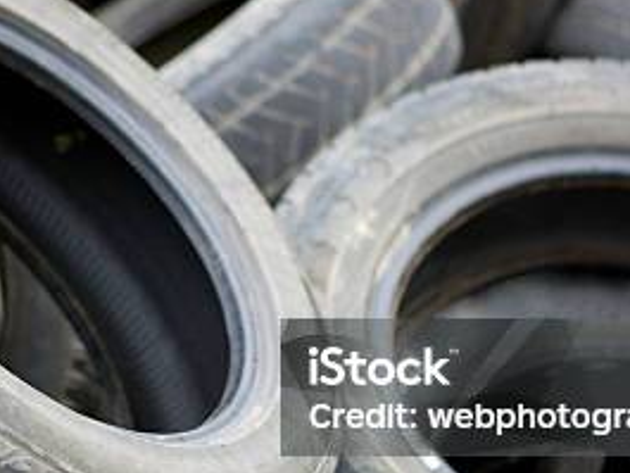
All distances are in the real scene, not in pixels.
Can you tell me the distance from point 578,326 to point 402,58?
609 millimetres

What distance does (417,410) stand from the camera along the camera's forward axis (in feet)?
10.4

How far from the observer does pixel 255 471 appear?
7.67ft

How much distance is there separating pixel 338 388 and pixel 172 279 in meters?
0.38

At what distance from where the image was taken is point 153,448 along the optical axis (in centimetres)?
224

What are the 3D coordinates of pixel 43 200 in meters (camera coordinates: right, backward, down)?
(-0.46, -2.94, -0.06)

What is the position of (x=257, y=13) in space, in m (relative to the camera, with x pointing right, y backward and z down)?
(-0.11, -3.29, -0.42)

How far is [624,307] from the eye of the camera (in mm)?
3363

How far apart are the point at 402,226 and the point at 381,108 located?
418mm

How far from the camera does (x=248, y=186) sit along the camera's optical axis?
2899mm

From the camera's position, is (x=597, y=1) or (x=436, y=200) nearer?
(x=436, y=200)

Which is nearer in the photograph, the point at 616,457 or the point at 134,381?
the point at 134,381

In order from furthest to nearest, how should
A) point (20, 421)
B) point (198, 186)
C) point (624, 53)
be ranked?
point (624, 53), point (198, 186), point (20, 421)

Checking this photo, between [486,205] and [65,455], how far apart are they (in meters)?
1.24

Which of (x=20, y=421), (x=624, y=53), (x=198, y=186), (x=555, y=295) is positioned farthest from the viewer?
(x=624, y=53)

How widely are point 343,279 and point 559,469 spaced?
28.4 inches

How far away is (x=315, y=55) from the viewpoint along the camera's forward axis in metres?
3.26

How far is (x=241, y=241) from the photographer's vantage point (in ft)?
9.10

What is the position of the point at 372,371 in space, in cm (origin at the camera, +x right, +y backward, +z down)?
(9, -276, 21)

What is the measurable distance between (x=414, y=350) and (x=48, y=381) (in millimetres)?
663

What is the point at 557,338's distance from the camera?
132 inches

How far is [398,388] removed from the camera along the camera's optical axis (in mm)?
2800

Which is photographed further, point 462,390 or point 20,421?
point 462,390
